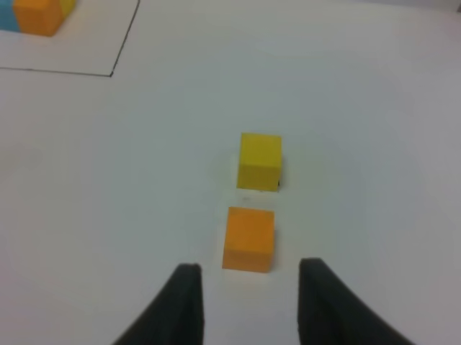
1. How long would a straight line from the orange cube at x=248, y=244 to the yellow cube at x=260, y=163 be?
roughly 3.3 inches
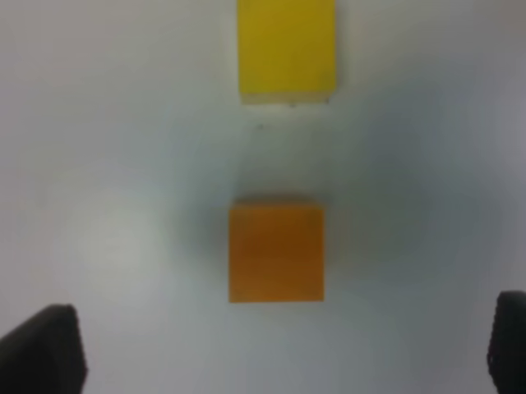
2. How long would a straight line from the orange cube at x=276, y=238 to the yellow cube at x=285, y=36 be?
roughly 3.1 inches
